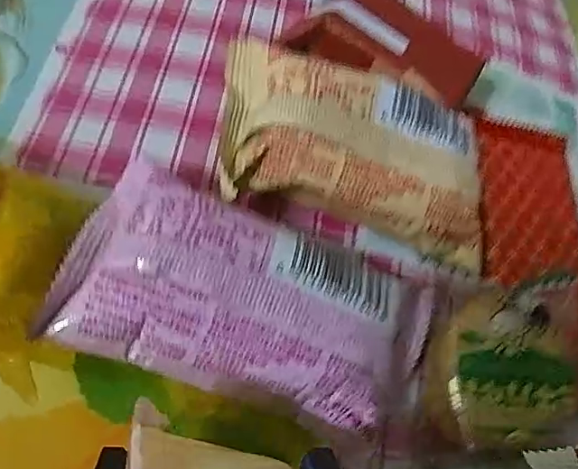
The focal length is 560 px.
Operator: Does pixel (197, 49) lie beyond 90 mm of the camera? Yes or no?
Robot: Yes.
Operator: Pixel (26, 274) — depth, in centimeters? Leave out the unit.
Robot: 12.6
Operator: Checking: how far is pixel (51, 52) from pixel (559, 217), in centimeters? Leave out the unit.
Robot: 21.4
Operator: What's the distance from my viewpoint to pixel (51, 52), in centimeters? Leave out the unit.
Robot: 20.1
